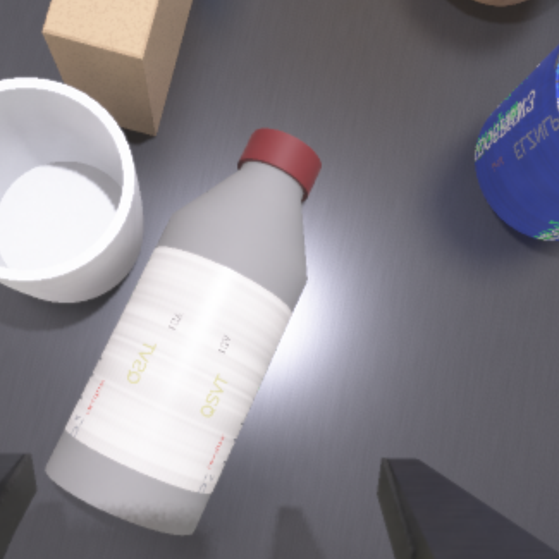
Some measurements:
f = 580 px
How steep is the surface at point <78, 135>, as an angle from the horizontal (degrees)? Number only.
88

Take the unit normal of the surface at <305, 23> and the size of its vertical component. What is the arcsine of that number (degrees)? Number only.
90

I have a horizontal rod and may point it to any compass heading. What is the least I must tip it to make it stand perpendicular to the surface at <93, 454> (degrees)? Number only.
64

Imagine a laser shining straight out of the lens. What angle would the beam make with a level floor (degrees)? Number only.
76

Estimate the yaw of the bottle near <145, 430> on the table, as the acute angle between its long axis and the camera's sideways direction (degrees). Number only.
66

